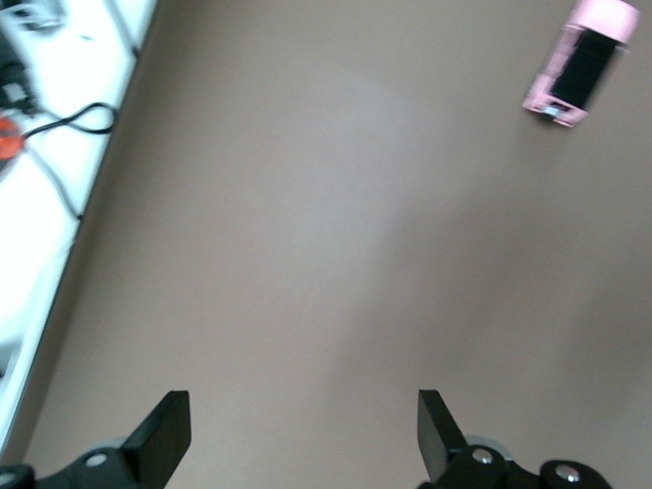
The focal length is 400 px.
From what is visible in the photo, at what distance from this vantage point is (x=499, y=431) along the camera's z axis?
0.470 meters

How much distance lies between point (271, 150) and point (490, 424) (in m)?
0.421

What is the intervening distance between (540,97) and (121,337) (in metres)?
0.589

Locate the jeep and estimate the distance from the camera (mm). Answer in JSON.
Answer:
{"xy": [579, 63], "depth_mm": 413}

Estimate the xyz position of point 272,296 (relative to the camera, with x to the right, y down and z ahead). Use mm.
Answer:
(-70, 60, 491)

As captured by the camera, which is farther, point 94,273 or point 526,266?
point 94,273

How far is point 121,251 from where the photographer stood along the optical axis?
1.675 feet

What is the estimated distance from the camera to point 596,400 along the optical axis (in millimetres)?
451

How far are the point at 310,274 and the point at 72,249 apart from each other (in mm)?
319

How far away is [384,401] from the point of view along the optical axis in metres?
0.486

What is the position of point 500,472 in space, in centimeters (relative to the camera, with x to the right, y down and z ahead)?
(4.3, 5.6, 9.8)

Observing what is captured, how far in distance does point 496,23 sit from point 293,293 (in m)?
0.379

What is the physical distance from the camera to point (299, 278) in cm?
48.4

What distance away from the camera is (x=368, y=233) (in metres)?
0.466

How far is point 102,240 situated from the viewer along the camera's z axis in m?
0.512

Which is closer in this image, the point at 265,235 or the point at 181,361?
the point at 265,235

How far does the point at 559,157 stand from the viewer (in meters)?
0.429
